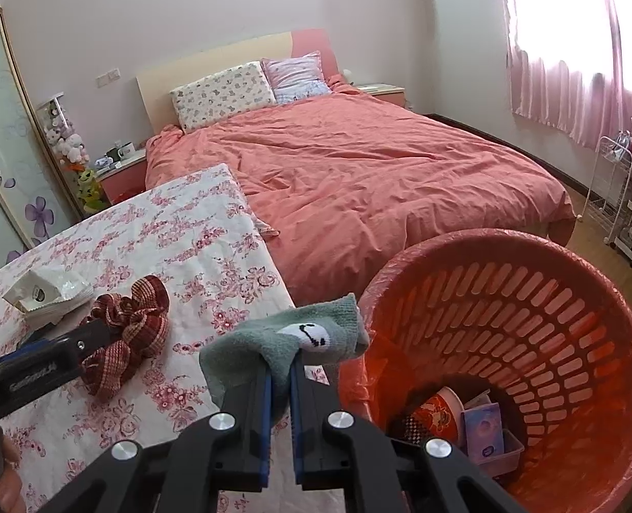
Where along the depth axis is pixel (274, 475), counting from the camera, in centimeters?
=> 13.2
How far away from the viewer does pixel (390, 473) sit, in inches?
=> 2.1
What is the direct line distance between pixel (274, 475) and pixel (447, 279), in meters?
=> 0.238
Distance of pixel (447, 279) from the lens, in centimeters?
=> 29.3
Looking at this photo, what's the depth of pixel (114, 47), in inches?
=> 61.1
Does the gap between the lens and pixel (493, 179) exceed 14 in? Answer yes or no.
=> yes
